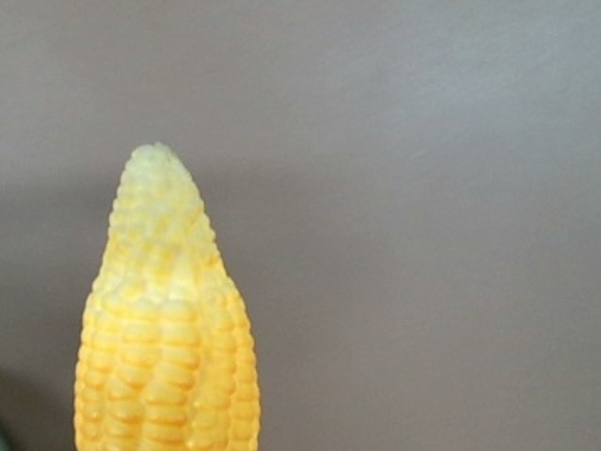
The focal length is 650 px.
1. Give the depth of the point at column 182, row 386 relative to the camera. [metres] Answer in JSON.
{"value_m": 0.129}
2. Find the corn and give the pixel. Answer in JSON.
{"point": [169, 384]}
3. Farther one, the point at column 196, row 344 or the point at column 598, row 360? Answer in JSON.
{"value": "point at column 598, row 360"}
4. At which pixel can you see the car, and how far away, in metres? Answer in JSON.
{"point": null, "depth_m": null}
